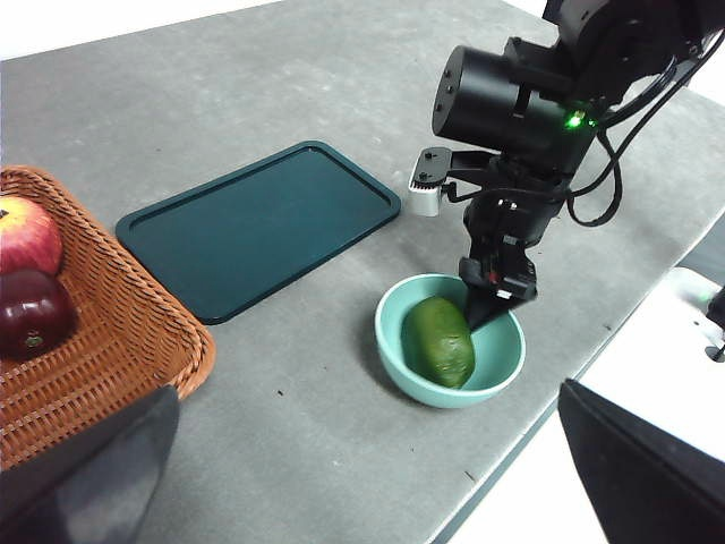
Input: For alignment with the red apple, what lateral step should the arm take, in millimetres? Use signs: + is right.
Output: -269
Input: How far to the left or right of where the gripper is pointing is the dark purple fruit, in millimetres? Count right as positive.
Output: -242
Input: Check whether the dark green tray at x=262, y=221 sits less than 300 millimetres away from the jaw tips. (yes/no)
Output: No.
Input: Can you tell which is nearer the fingertips, the dark-green avocado or the wicker basket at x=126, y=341?
Output: dark-green avocado
Input: how far do the fingers have to go forward to get to the teal bowl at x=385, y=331
I need it in millimetres.
Output: 290
Input: How far in the gripper's pointing direction does the dark purple fruit lie beyond the fingertips, in millimetres?
Output: 230
